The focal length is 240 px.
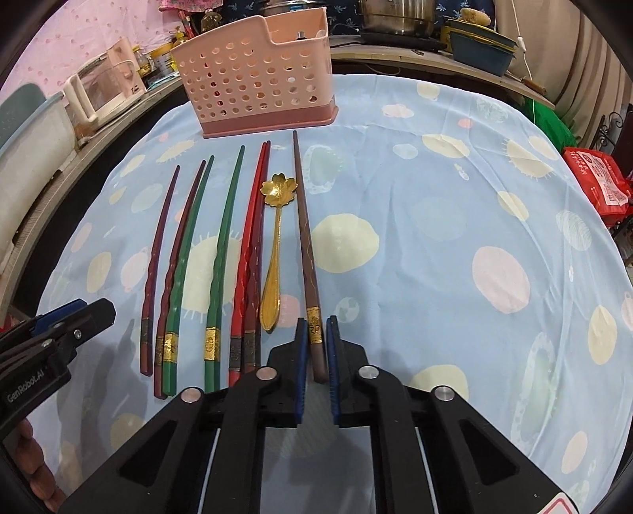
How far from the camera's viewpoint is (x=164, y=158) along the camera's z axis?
0.271m

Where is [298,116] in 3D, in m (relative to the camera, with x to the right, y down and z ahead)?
(-0.023, -0.171, 0.243)

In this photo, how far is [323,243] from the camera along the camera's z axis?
6.16 inches

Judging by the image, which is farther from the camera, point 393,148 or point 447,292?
point 393,148

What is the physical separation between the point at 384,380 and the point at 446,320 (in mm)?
66

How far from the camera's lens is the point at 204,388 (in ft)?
0.369

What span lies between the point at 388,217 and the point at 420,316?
73 mm

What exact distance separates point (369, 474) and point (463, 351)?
7.9cm

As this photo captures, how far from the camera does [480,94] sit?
247 mm

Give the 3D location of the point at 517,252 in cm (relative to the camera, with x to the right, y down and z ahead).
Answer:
(14.0, -1.0, 13.1)

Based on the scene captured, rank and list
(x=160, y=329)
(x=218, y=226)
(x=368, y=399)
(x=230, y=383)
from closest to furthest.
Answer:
(x=368, y=399) < (x=230, y=383) < (x=160, y=329) < (x=218, y=226)

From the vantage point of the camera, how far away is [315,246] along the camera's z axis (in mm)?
156

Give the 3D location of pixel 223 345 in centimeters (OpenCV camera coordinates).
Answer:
(-5.4, 4.5, 12.8)

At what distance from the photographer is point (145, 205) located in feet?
0.713

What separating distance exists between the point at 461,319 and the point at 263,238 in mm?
136

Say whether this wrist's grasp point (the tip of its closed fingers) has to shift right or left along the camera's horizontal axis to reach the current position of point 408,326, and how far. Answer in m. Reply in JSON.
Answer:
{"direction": "right", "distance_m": 0.046}

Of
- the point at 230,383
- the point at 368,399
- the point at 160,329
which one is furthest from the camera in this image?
the point at 160,329

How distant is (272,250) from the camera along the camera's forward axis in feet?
0.522

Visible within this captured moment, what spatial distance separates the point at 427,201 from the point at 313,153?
0.114 meters

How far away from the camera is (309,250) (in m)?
0.153

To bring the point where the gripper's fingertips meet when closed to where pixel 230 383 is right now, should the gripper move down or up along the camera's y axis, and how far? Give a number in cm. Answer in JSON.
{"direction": "down", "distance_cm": 2.5}

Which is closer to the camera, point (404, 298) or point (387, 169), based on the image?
point (404, 298)

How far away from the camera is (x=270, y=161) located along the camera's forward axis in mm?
215

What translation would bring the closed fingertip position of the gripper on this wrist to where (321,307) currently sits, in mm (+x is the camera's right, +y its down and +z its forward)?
(0, -14, 5)

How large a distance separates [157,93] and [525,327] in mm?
722

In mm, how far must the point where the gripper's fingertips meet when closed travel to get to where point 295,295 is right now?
27

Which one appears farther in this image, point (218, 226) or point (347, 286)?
point (218, 226)
